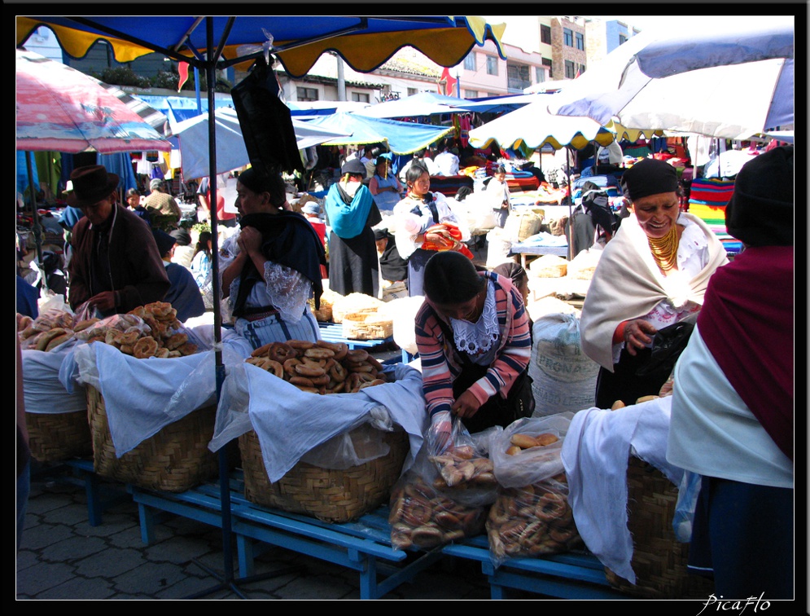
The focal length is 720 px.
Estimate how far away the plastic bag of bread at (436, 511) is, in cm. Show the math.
Edges: (389, 511), (486, 510)
Physical size: about 36.5 cm
Apparent size = sqrt((486 - 389)^2 + (511 - 510)^2) = 97 px
Depth = focal length * physical size / apparent size = 720 * 36.5 / 97 = 270.9 cm
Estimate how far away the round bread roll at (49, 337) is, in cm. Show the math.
Edges: (35, 350), (62, 328)
Physical size: about 18.1 cm
Apparent size = sqrt((62 - 35)^2 + (350 - 328)^2) = 35 px
Depth = focal length * physical size / apparent size = 720 * 18.1 / 35 = 372.3 cm
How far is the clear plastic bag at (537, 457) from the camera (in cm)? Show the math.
Edges: (500, 485), (574, 415)
Physical size: about 37.3 cm
Apparent size = sqrt((574 - 500)^2 + (485 - 415)^2) = 102 px
Depth = focal length * physical size / apparent size = 720 * 37.3 / 102 = 263.3 cm
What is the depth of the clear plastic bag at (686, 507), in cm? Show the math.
Edges: (692, 472), (679, 542)
Physical size: about 21.0 cm
Apparent size = sqrt((692 - 679)^2 + (542 - 472)^2) = 71 px
Depth = focal length * physical size / apparent size = 720 * 21.0 / 71 = 213.0 cm
